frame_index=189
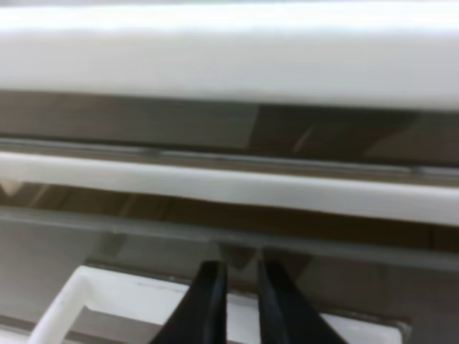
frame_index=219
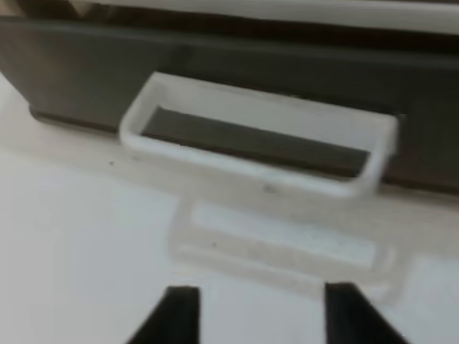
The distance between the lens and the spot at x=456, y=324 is 21.4 cm.
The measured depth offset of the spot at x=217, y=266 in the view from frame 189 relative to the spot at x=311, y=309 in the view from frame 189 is 2.2 cm.
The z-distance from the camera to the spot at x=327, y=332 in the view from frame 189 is 8.1 cm.
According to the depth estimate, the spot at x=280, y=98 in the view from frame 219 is 21.3 cm from the camera.
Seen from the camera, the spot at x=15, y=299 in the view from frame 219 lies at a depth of 26.6 cm.
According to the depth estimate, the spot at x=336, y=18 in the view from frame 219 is 18.5 cm from the camera.
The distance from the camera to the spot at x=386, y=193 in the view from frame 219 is 24.8 cm.
